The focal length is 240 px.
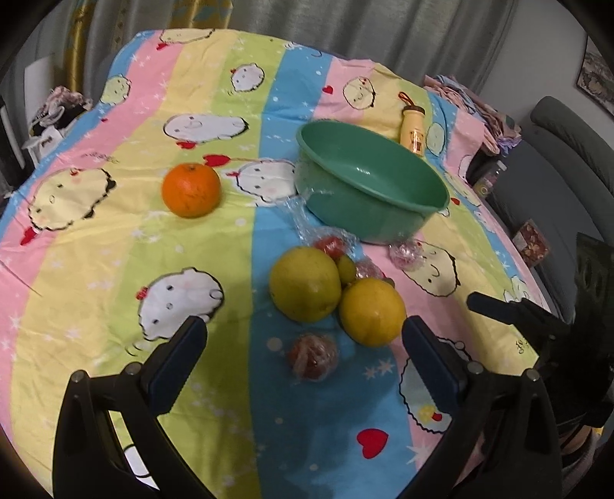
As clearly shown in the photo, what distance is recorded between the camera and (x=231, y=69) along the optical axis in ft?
1.302

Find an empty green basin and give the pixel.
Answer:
(370,184)

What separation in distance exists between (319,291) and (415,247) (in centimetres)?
14.9

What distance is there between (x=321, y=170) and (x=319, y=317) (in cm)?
13.2

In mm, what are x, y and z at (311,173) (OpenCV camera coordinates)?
(3, -78, 226)

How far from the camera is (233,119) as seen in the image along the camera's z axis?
0.411m

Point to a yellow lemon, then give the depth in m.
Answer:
(371, 311), 0.161 m

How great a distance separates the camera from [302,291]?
0.520 feet

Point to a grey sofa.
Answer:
(568,131)

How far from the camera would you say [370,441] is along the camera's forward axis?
0.411ft

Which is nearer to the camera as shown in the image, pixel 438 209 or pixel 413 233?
pixel 438 209

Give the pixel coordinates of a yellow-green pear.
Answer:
[304,284]

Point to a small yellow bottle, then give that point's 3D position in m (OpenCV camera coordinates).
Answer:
(413, 129), at (0.271, -0.314, 0.503)

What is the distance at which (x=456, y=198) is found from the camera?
1.572 ft

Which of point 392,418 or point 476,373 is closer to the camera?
point 476,373

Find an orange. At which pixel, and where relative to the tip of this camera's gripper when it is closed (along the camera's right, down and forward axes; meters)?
(191, 190), offset (-0.111, -0.093, 0.069)

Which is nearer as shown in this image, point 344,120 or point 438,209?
point 438,209

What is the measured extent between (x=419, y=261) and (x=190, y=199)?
0.808 feet

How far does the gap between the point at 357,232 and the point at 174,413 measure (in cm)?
23.1

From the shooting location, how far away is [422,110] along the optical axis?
48.8 centimetres

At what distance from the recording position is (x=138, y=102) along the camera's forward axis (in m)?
0.353

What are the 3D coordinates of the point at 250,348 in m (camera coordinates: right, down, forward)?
(-0.043, 0.071, 0.158)

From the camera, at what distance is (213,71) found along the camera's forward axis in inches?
15.21
